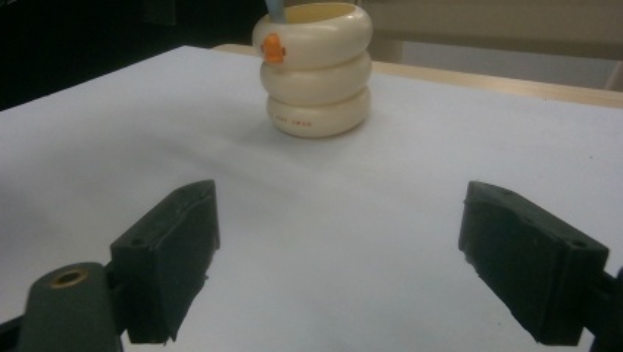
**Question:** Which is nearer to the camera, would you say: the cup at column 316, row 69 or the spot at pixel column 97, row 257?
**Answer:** the spot at pixel column 97, row 257

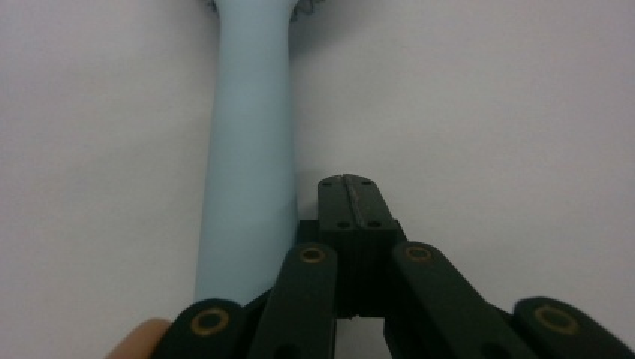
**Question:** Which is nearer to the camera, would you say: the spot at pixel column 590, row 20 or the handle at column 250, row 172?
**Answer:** the handle at column 250, row 172

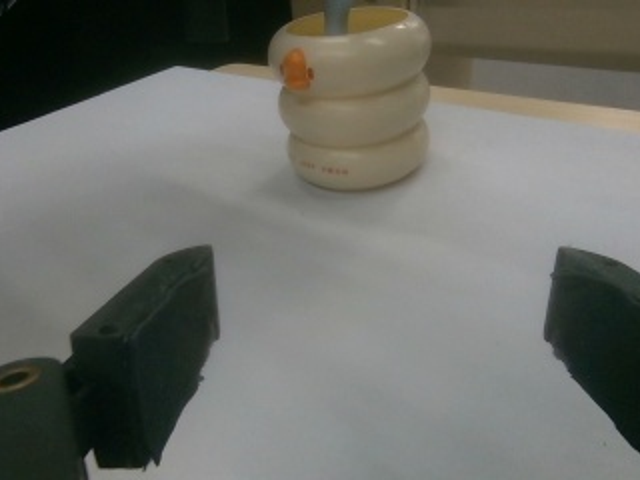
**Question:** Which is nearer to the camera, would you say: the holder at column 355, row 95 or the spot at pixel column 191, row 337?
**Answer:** the spot at pixel column 191, row 337

